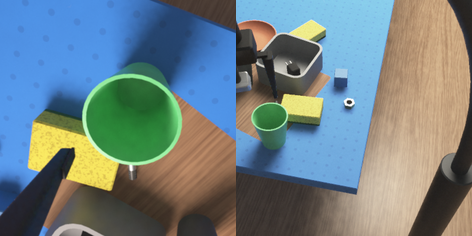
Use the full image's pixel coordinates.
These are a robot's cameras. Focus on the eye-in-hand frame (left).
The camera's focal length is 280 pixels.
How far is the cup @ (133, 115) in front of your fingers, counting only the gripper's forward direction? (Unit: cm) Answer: 16.2 centimeters
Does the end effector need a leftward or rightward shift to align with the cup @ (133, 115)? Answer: left
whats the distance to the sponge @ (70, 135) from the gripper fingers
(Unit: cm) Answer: 18.5 centimeters
